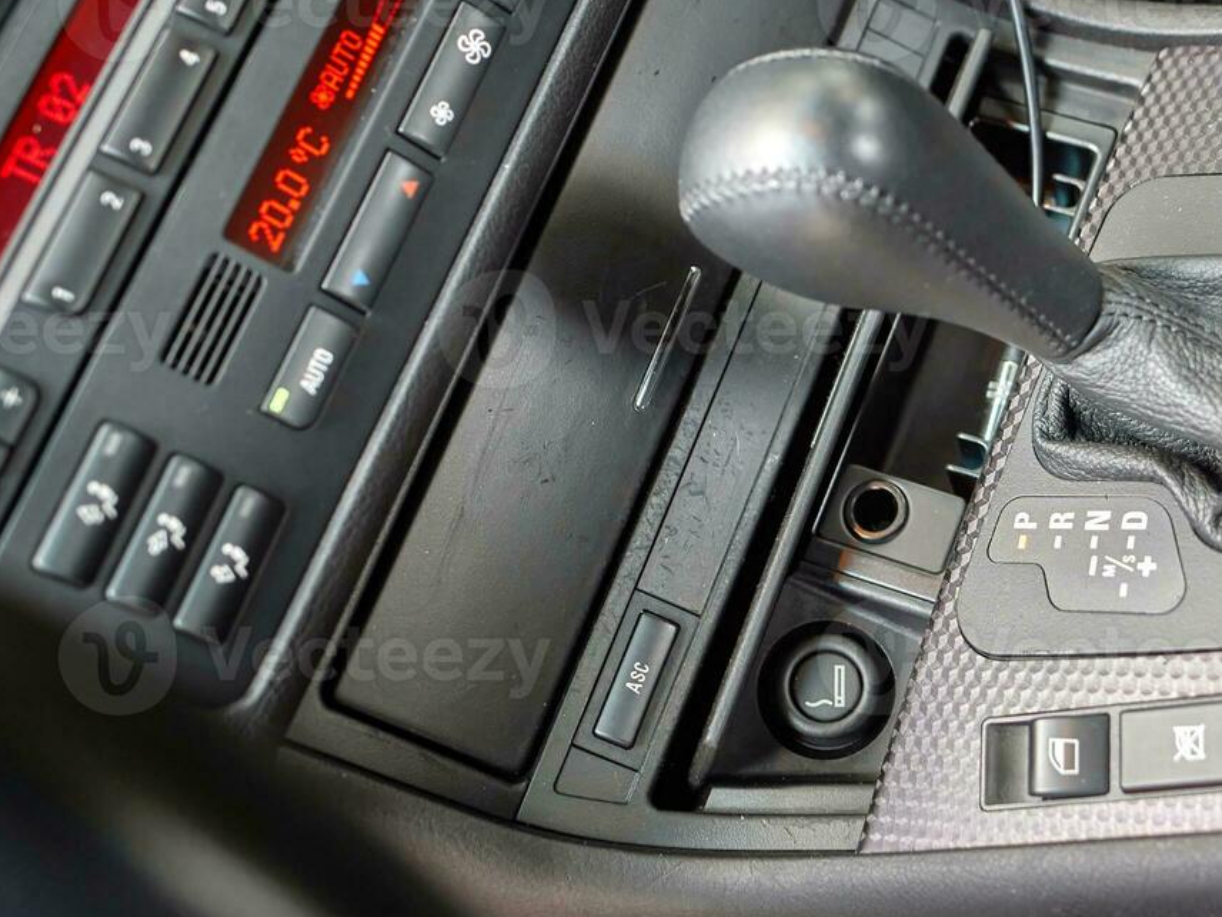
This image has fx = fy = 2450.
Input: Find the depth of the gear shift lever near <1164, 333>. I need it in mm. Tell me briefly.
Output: Maybe 540 mm.
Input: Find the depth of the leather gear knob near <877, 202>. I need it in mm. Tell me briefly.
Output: Maybe 479 mm.
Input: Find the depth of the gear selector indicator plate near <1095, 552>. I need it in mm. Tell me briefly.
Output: Maybe 550 mm.
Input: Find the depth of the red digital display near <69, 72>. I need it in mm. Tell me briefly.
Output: Maybe 510 mm.
